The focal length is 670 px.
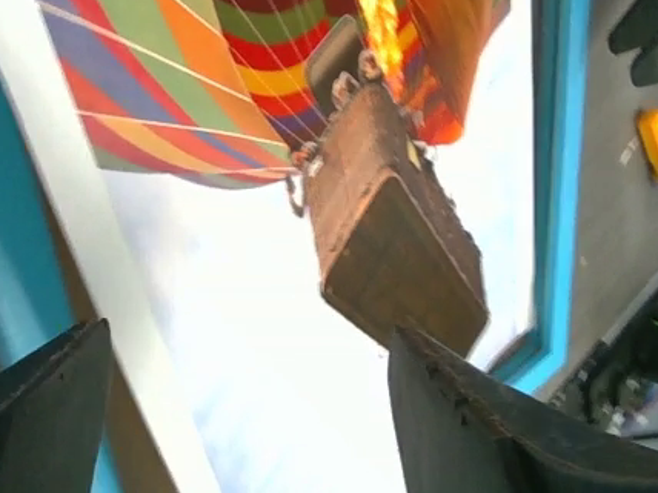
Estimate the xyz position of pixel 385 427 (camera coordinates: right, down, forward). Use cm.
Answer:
(2.7, 9.0, 33.4)

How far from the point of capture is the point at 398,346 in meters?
0.140

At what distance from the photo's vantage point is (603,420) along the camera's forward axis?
596 millimetres

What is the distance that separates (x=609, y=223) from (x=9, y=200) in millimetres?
459

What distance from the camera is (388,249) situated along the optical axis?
315 mm

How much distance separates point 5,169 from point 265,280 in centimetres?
11.2

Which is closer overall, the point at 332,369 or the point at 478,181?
the point at 332,369

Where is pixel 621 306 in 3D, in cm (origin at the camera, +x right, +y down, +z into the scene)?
(24.6, 5.1, 58.9)

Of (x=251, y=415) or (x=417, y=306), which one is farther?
(x=417, y=306)

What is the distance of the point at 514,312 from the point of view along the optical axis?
0.429 metres

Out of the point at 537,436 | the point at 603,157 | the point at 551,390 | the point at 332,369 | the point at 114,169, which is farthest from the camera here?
the point at 551,390

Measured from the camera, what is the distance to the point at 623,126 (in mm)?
496

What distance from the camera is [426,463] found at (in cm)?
11.7

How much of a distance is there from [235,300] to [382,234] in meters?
0.088

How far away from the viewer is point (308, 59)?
251 millimetres

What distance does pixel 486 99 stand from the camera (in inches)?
13.93

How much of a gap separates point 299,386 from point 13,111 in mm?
161

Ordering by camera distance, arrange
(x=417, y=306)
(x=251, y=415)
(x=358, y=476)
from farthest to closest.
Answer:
(x=417, y=306), (x=358, y=476), (x=251, y=415)

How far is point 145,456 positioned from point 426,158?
0.189m

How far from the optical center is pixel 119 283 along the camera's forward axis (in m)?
0.206

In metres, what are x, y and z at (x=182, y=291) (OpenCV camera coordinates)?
(-0.052, 0.016, 0.230)

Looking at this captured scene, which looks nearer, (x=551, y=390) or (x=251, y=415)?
(x=251, y=415)

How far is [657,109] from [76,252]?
46.2 cm
